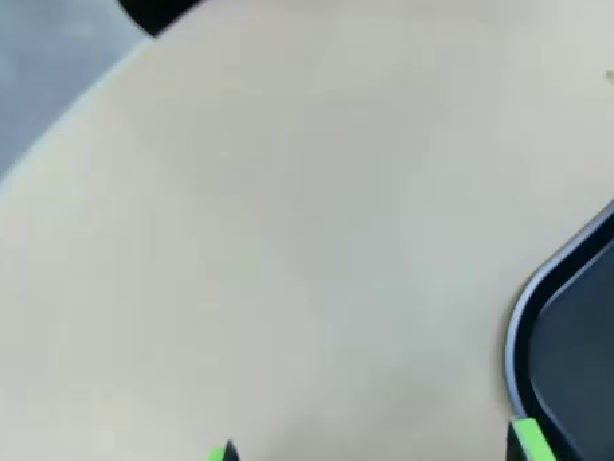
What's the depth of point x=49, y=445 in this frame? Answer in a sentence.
From where the picture was taken, point x=49, y=445 is about 27.4 cm away.
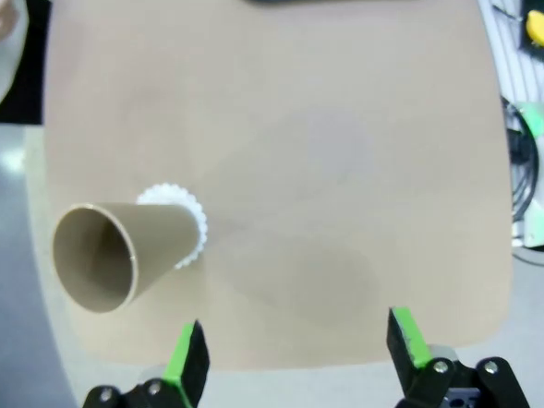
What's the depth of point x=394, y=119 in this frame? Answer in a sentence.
From where the picture was taken, point x=394, y=119 is about 33.7 cm away.
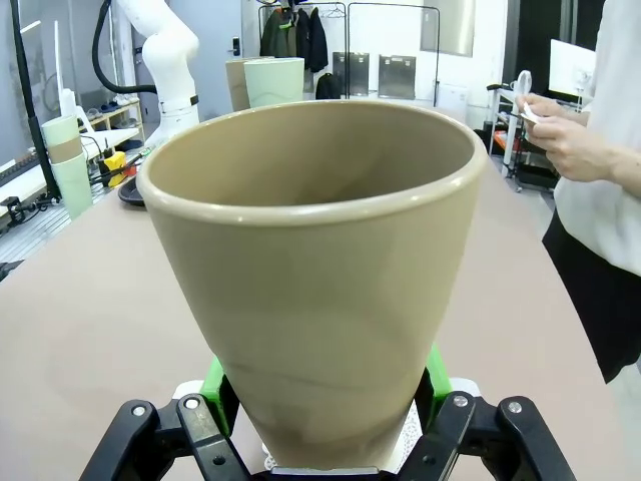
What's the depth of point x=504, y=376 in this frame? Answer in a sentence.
From where the picture was taken, point x=504, y=376 is about 21.7 cm away.
